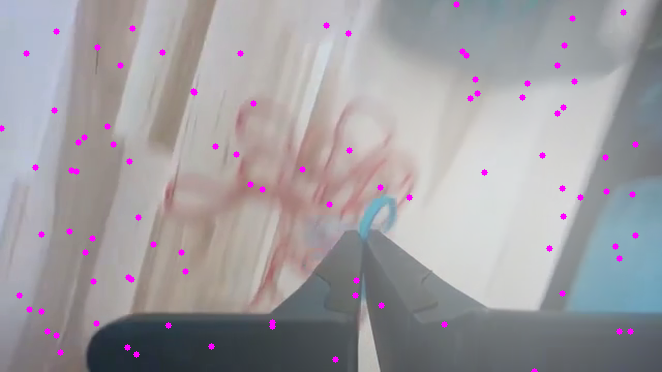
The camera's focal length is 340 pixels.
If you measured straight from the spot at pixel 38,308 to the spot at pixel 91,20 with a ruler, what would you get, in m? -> 0.21 meters
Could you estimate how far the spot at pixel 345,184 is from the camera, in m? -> 0.25 meters
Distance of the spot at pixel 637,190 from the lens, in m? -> 0.27 meters
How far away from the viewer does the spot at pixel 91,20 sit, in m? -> 0.23 meters
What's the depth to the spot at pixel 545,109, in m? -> 0.26 meters
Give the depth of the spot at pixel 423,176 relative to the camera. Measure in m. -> 0.26 meters
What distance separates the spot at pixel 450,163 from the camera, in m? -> 0.26 meters
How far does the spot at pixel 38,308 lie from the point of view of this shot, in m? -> 0.24 meters
